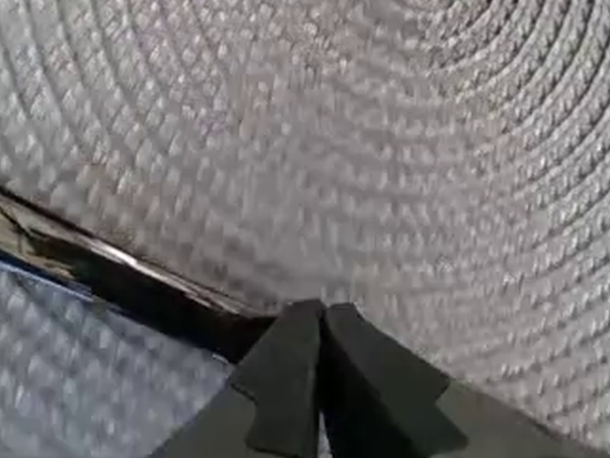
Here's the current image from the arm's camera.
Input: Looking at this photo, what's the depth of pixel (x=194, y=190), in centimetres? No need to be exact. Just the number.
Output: 11
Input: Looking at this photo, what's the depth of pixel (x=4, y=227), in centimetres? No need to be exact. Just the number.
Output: 10
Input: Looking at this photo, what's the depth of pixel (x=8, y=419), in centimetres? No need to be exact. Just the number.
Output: 10
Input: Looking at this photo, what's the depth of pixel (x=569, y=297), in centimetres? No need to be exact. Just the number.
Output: 12
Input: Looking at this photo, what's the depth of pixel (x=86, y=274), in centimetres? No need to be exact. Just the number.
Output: 10
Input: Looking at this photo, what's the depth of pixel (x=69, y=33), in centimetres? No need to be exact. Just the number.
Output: 10
